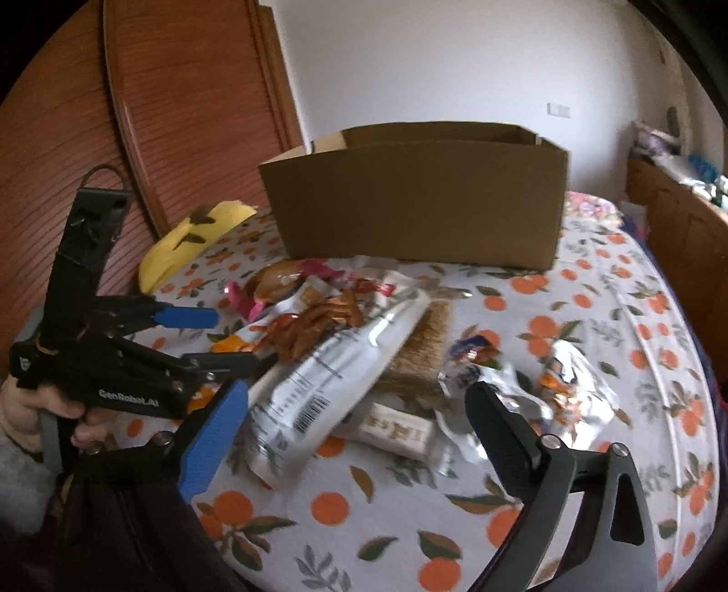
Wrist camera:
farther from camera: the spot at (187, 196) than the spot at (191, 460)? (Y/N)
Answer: Y.
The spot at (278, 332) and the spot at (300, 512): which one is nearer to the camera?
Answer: spot at (300, 512)
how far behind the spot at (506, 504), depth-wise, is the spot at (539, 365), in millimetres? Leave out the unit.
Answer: 61
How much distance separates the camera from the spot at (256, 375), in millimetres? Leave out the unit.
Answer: 176
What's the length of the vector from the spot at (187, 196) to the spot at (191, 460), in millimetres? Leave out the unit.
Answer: 909
